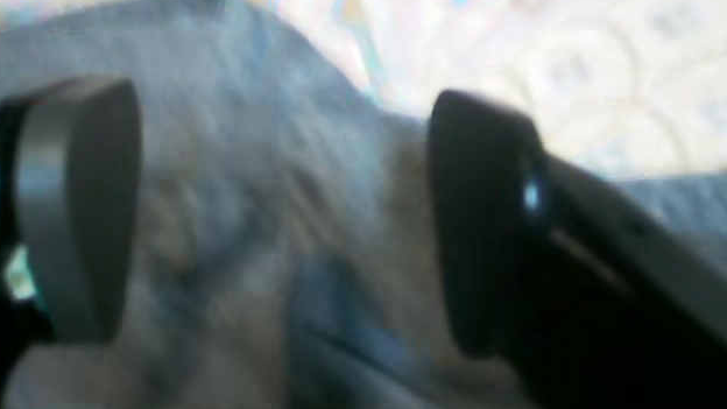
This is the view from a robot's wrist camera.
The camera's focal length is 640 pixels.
| sensor-to-surface at (325,8) distance | 0.240 m |
| range the surface at (642,183) to the surface at (325,8) | 0.128 m |
| the surface at (633,249) vs the surface at (642,183) nearer | the surface at (633,249) |
| depth difference (the surface at (291,256) farther than the surface at (721,301)) | 0.145 m |
| depth of the surface at (60,204) | 0.078 m |
